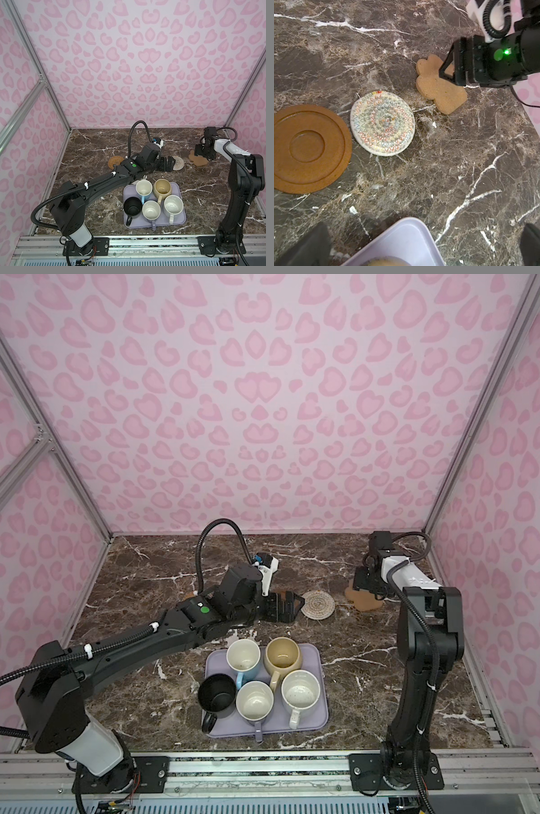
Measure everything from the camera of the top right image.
the cream woven coaster seen at column 382, row 123, width
Reply in plain English.
Looks like 10.5cm.

Of the brown wooden disc seen at column 302, row 147 and the tan flower coaster seen at column 439, row 86, which one is farther from the camera? Reply in plain English.
I think the tan flower coaster.

Report the depth value at the cream woven coaster seen at column 382, row 123. Reply in plain English.
Looks like 31.7cm.

